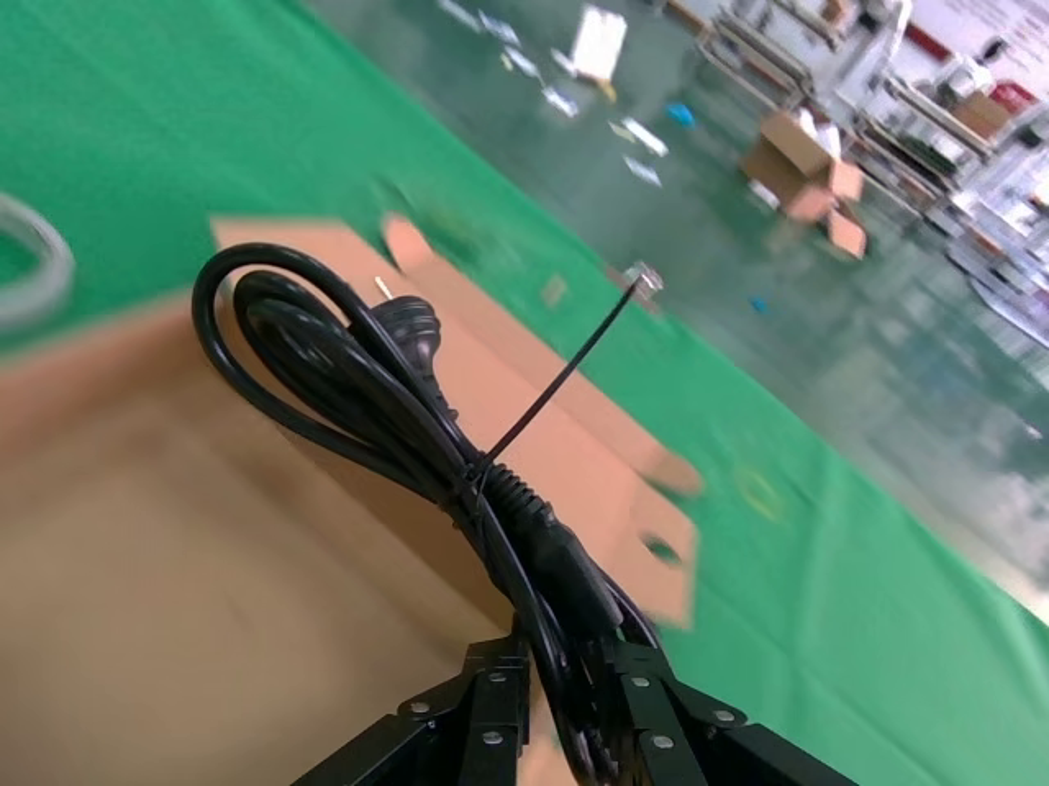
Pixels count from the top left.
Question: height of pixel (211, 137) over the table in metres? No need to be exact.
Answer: 0.00 m

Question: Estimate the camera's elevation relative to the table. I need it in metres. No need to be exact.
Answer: 0.28 m

